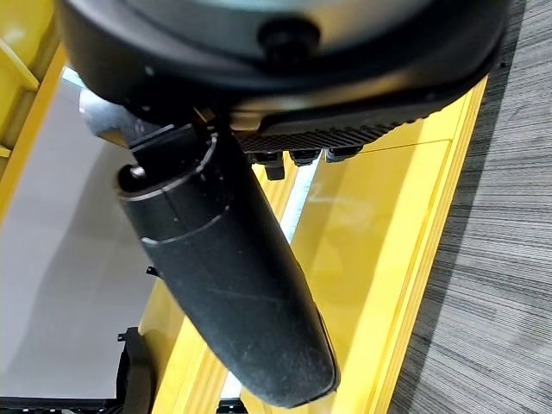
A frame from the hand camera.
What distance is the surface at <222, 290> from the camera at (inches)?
Estimated at 2.5 in.
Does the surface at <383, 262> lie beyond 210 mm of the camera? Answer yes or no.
yes
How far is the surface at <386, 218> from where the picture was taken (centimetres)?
The surface at <386, 218> sits about 53.4 cm away.
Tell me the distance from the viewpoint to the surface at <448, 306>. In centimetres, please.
The camera is 58.7 cm from the surface at <448, 306>.
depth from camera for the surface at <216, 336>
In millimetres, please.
The surface at <216, 336> sits about 68 mm away.
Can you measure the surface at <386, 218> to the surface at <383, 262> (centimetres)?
Just about 9.1 cm.
